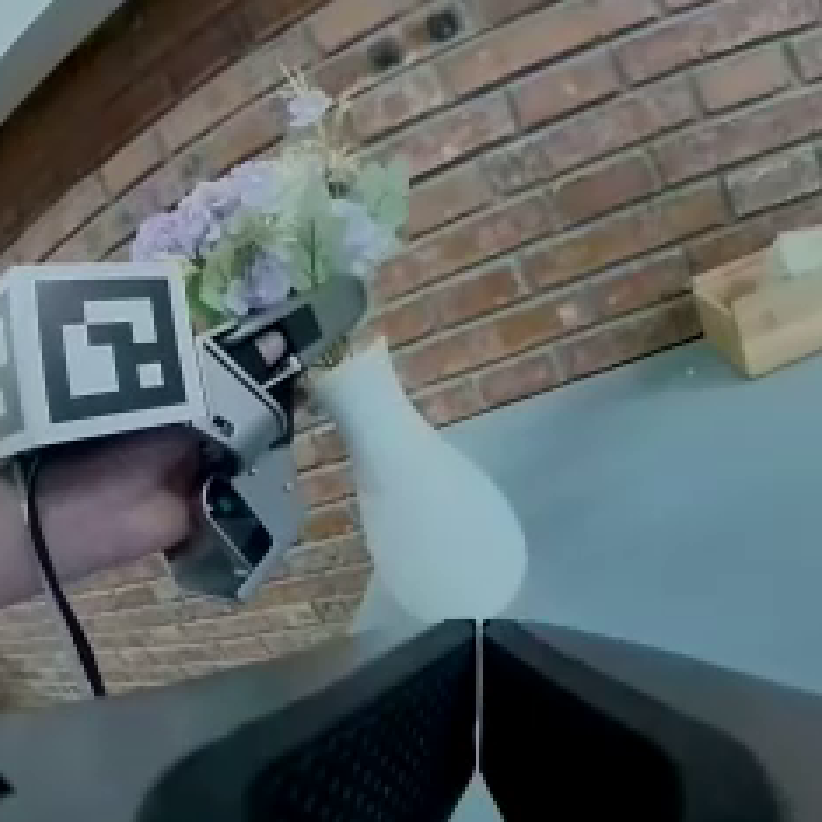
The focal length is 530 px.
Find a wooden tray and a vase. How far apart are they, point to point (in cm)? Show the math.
Wooden tray: pixel (760, 320), depth ≈ 45.3 cm
Vase: pixel (442, 533), depth ≈ 32.4 cm
Gap in the image plane ≈ 31.4 cm
Depth gap = 45.3 − 32.4 = 12.9 cm
Total distance = √(gap in the image plane² + depth gap²) = √(31.4² + 12.9²) = 33.9 cm
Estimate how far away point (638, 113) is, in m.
0.535
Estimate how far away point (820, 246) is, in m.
0.479
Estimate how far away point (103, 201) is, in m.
0.636
